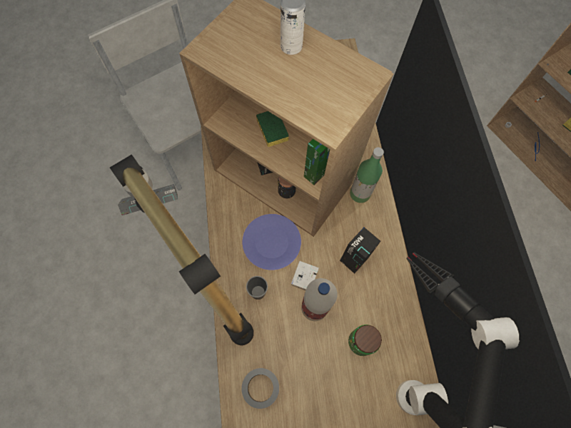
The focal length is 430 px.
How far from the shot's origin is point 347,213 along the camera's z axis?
1520 mm

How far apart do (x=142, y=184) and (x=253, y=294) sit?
0.57m

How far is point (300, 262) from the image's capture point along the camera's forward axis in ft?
4.67

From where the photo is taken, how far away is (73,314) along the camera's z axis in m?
2.22

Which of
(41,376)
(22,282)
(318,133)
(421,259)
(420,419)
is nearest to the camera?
(318,133)

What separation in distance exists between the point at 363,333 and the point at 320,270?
0.27m

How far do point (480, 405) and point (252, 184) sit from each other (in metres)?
0.97

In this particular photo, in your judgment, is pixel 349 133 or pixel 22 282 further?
pixel 22 282

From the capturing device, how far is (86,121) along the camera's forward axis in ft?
8.67

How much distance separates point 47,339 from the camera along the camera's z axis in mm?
2168

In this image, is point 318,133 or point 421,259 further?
point 421,259

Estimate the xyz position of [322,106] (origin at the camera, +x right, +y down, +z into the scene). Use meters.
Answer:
(0.085, -0.242, 0.966)

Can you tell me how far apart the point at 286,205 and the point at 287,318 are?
39.2cm

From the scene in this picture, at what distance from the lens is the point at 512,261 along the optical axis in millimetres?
1284

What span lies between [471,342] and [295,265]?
2.461 ft

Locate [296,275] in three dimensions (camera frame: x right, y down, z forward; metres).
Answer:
(0.036, 0.203, 1.408)

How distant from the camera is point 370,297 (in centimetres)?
141.2

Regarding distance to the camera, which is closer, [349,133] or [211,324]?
[349,133]

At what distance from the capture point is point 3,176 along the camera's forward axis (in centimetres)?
249.6

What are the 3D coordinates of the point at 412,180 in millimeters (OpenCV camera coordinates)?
(598, -160, 2019)

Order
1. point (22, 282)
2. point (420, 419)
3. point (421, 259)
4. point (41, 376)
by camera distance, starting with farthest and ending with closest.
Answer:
point (22, 282), point (41, 376), point (420, 419), point (421, 259)

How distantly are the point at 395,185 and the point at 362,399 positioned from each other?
1.25m

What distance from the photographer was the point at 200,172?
2.53 m
